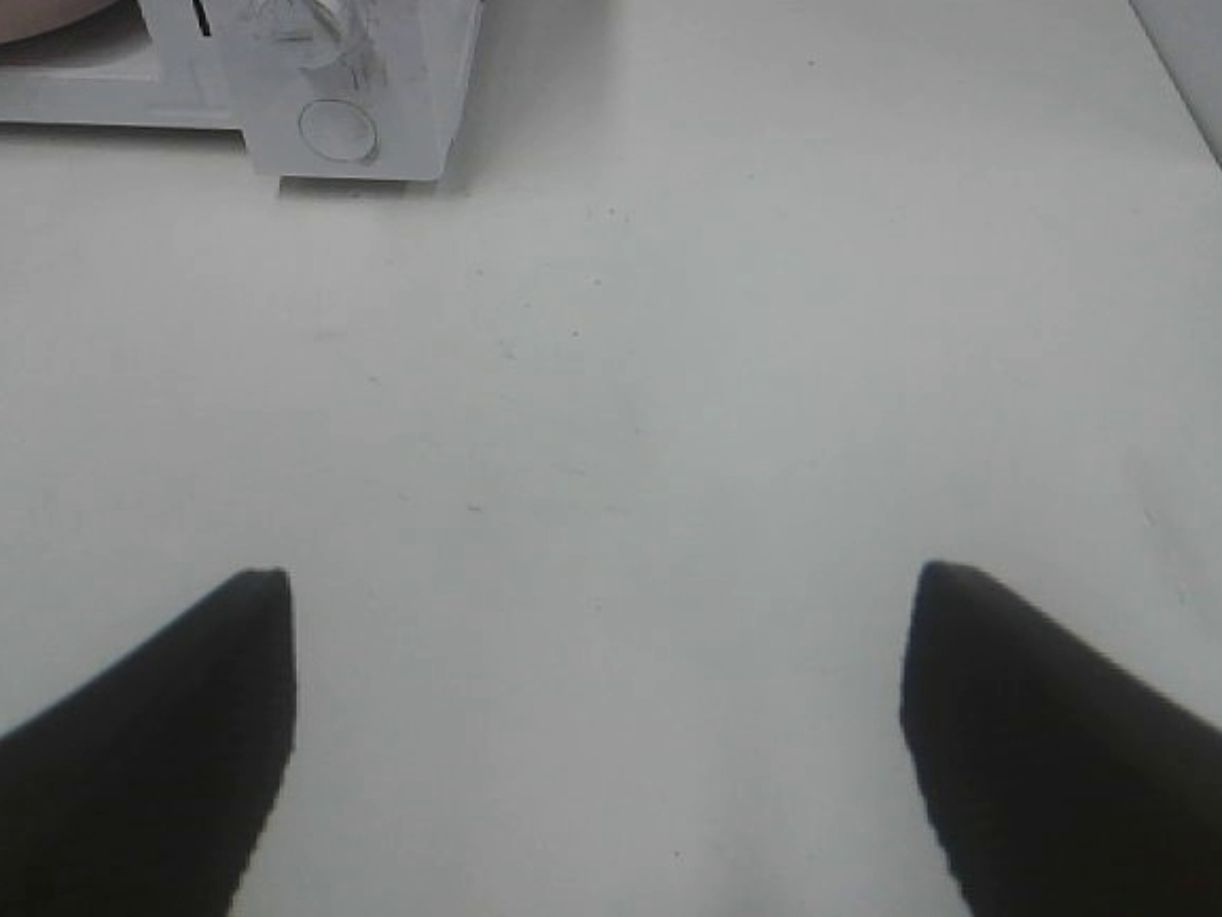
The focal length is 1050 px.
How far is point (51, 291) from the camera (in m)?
0.493
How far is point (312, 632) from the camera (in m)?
0.385
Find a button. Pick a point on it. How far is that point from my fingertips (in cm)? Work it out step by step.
Where the fingertips would meet: at (602, 642), depth ≈ 12.0 cm
Button: at (337, 132), depth ≈ 49.8 cm
Ahead = object depth - fingertip depth = 49.8 - 12.0 = 37.8 cm
Right of the fingertips ≈ -12.4 cm
Down from the fingertips ≈ -14.2 cm
Distance = √(ahead² + right² + down²) = √(37.8² + (-12.4)² + (-14.2)²) = 42.2 cm
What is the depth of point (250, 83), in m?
0.479
